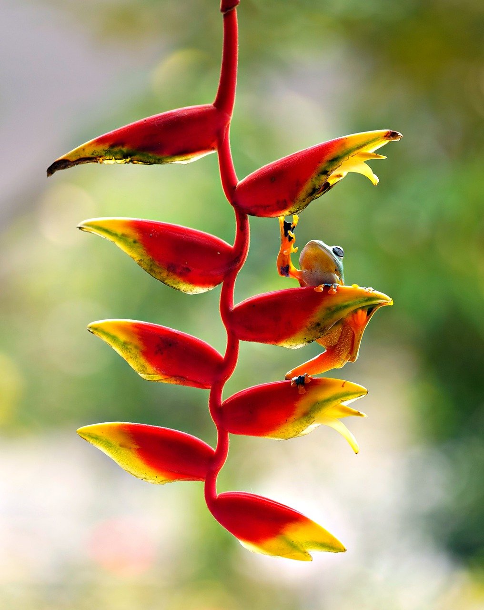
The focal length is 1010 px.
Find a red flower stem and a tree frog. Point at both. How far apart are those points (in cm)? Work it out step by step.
Red flower stem: at (237, 255), depth ≈ 42.6 cm
Tree frog: at (321, 277), depth ≈ 43.5 cm
Offset across the image ≈ 3.7 cm
Depth offset = 43.5 − 42.6 = 0.9 cm
Distance = √(offset across the image² + depth offset²) = √(3.7² + 0.9²) = 3.8 cm
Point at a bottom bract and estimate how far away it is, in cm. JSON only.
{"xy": [271, 527], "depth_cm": 42.7}
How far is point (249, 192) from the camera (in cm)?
41.1
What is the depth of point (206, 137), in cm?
41.3
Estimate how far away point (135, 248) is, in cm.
41.3
